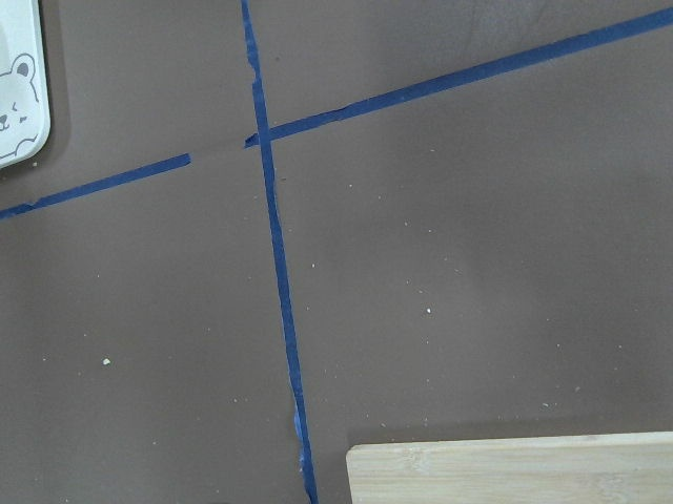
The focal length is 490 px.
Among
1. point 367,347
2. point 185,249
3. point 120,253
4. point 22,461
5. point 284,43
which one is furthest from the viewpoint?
point 22,461

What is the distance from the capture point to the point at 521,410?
30.9 centimetres

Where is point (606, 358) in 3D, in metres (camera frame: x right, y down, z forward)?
(0.162, 0.065, 0.293)

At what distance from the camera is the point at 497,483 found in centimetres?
29.8

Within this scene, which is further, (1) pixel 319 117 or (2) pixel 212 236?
(2) pixel 212 236

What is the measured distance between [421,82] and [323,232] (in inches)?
5.00

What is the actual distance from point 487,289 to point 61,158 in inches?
16.05

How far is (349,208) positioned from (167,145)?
17.8cm

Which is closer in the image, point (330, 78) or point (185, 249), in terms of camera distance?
point (330, 78)

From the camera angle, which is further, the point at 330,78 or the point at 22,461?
the point at 22,461

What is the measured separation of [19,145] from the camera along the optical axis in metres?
0.485

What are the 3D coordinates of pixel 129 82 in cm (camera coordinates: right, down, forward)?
(-18.7, -15.1, 43.6)

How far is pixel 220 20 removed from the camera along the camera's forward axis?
402mm

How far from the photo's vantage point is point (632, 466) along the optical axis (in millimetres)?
273

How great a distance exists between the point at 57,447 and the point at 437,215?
0.414 m

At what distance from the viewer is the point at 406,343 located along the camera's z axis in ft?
1.109

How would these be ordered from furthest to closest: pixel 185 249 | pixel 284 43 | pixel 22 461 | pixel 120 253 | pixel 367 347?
1. pixel 22 461
2. pixel 120 253
3. pixel 185 249
4. pixel 284 43
5. pixel 367 347

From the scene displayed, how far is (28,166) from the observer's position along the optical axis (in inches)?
19.00

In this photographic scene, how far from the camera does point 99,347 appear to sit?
0.442 meters

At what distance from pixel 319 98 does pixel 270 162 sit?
6.1 centimetres

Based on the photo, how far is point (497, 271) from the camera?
317 mm

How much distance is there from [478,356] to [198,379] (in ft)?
0.743

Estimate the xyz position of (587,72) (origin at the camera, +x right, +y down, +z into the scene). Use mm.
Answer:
(154, -110, 300)
